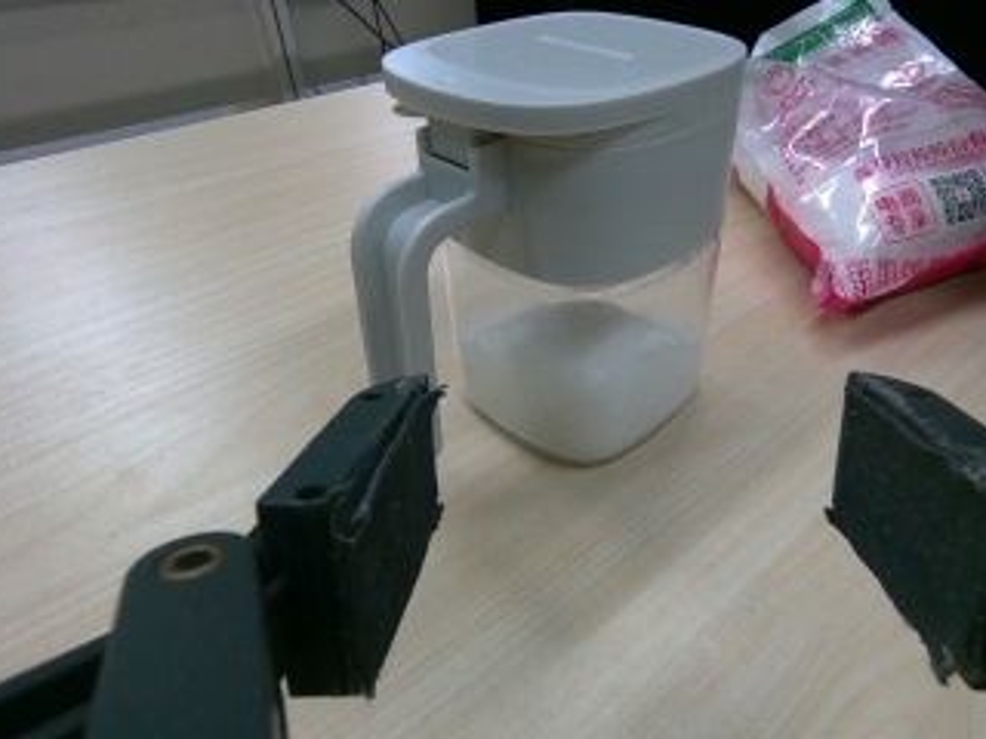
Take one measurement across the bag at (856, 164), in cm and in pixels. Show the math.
Physical size ≈ 10.6 cm
Edges: (773, 217), (977, 89)
Size in pixels = sqrt((977 - 773)^2 + (217 - 89)^2) = 241 px
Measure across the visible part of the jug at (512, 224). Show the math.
Physical size ≈ 9.9 cm
Edges: (370, 202), (717, 257)
Size in pixels = sqrt((717 - 370)^2 + (257 - 202)^2) = 351 px
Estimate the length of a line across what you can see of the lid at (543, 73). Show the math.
Physical size ≈ 8.3 cm
Edges: (386, 73), (737, 73)
Size in pixels = 737 - 386 = 351 px
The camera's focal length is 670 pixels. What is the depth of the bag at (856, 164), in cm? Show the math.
Distance from the camera = focal length * physical size / size in pixels = 670 * 10.6 / 241 = 29.5 cm
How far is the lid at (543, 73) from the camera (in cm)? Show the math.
Distance from the camera = focal length * physical size / size in pixels = 670 * 8.3 / 351 = 15.8 cm
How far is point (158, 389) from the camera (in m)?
0.24
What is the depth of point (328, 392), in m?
0.24
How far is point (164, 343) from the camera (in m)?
0.26
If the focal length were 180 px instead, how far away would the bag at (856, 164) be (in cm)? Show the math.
Distance from the camera = focal length * physical size / size in pixels = 180 * 10.6 / 241 = 7.9 cm
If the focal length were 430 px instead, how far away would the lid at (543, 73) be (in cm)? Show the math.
Distance from the camera = focal length * physical size / size in pixels = 430 * 8.3 / 351 = 10.2 cm
